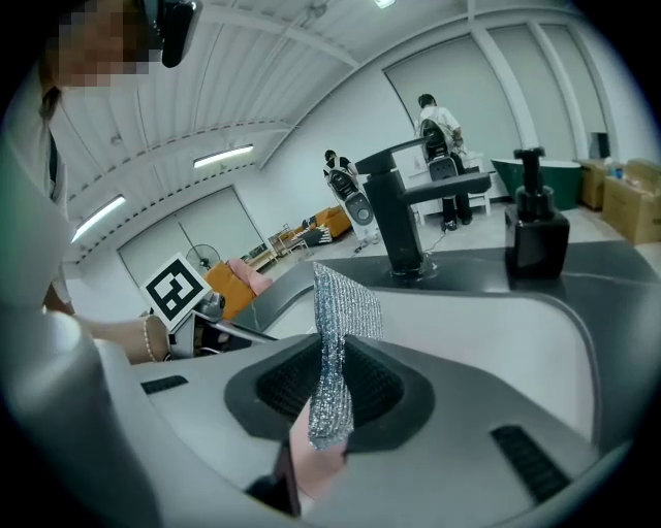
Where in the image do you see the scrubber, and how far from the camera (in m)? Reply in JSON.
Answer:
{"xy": [333, 340], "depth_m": 0.101}

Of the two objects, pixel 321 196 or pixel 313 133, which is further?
pixel 321 196

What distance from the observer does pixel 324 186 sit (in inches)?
131.14

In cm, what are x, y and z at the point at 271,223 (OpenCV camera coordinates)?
(-176.3, -110.0, 439.0)

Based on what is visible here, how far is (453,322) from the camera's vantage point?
15.2 cm

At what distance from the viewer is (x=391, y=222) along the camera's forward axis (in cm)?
20.3

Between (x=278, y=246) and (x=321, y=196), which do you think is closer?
(x=321, y=196)

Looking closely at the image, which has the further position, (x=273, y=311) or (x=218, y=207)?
(x=218, y=207)

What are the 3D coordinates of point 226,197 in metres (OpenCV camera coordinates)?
(-2.849, -1.726, 3.650)

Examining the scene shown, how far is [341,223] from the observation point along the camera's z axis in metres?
3.27

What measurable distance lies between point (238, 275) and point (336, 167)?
173.8 cm

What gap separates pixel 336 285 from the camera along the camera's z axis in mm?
118

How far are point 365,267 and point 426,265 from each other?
12.1 cm

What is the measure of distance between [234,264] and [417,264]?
64.55 inches

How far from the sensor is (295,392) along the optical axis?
7.4cm

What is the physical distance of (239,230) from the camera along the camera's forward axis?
12.866 feet

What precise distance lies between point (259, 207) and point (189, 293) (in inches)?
185.60

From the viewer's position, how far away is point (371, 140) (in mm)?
2234
